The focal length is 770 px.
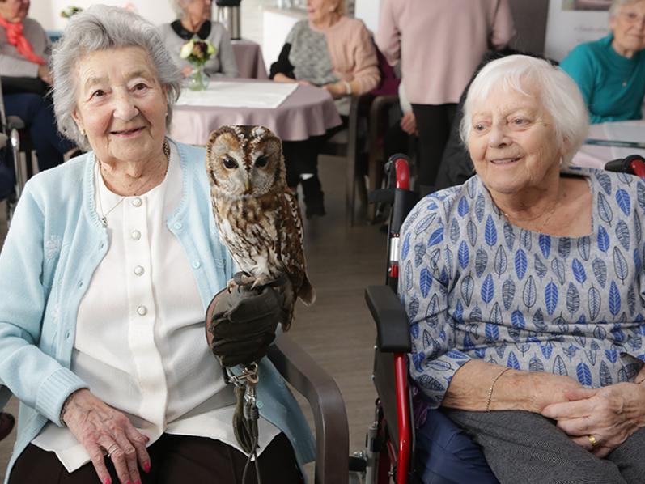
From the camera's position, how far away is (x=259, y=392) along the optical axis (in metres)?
1.46

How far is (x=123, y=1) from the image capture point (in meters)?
7.67

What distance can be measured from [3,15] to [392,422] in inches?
147

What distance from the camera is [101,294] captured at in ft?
4.63

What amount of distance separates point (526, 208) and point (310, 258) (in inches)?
93.6

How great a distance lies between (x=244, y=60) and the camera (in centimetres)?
548

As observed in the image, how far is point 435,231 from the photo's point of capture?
63.1 inches

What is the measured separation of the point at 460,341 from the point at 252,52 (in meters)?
4.27

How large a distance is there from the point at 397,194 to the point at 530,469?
0.75 meters

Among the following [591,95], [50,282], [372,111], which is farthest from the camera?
[372,111]

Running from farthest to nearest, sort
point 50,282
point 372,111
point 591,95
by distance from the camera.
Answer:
1. point 372,111
2. point 591,95
3. point 50,282

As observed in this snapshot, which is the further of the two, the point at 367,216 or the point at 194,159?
the point at 367,216

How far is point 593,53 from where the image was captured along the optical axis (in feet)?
10.5

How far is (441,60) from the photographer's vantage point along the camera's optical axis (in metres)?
3.65

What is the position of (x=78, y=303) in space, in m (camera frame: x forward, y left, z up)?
(1.40, 0.44, -0.11)

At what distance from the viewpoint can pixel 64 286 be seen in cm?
141

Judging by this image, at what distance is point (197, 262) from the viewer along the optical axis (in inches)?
56.1

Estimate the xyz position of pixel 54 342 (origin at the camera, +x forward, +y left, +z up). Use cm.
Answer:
(141, 49, -18)

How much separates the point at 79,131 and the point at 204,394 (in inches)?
22.1

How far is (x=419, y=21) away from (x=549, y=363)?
246cm

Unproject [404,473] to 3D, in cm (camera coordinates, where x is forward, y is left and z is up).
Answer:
(144, -15, -43)

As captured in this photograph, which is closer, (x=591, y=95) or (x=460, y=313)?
(x=460, y=313)

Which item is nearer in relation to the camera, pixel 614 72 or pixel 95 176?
pixel 95 176
